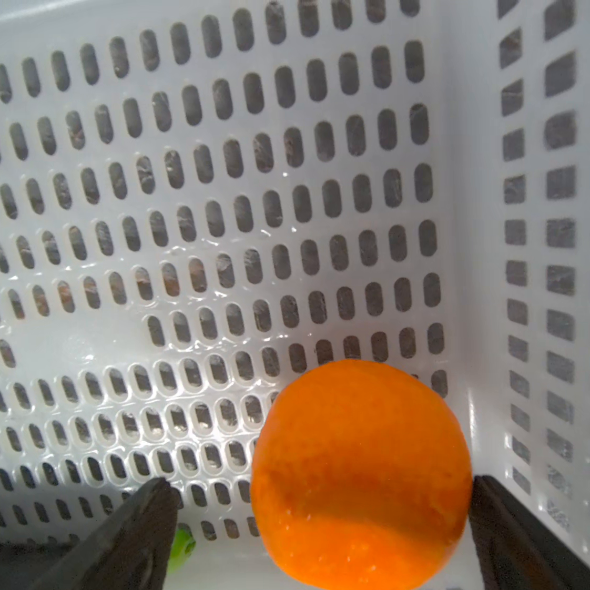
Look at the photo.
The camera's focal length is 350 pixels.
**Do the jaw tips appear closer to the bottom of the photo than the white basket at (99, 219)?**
yes

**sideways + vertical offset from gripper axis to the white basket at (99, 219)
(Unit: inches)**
2.9 inches to the left, then 2.3 inches up

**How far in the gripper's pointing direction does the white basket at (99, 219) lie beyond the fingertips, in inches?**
2.3 inches

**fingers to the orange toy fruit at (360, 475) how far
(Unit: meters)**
0.022 meters

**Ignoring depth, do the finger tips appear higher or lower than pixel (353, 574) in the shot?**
higher

